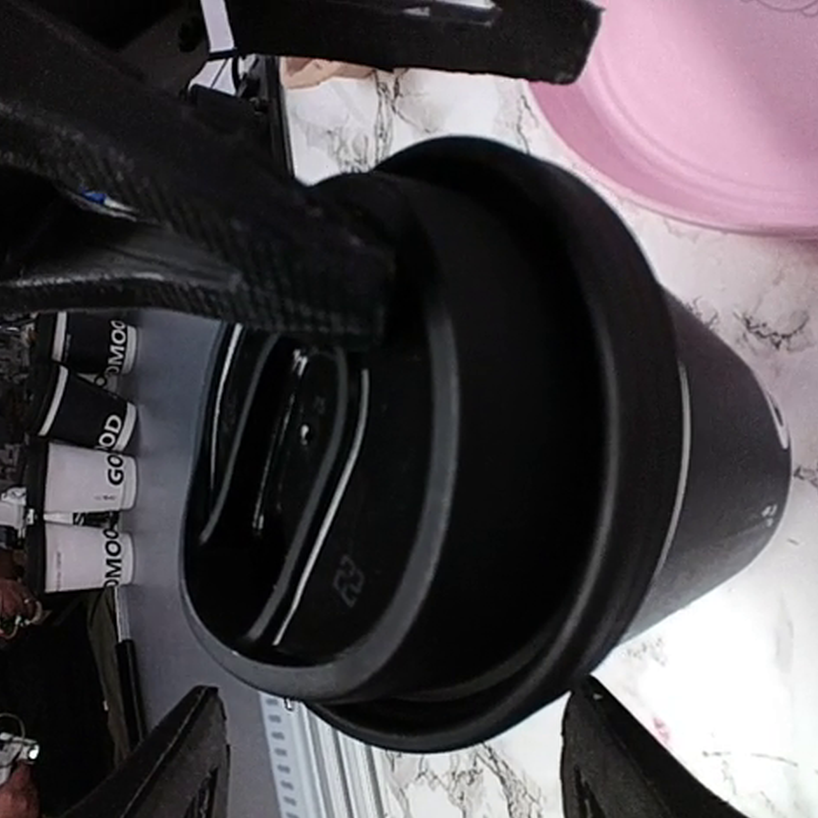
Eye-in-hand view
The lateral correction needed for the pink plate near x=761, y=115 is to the right.
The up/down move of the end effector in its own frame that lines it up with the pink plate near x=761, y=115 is 0.105 m up.
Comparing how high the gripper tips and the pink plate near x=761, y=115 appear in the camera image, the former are lower.
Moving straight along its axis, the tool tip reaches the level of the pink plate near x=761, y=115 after 0.094 m.
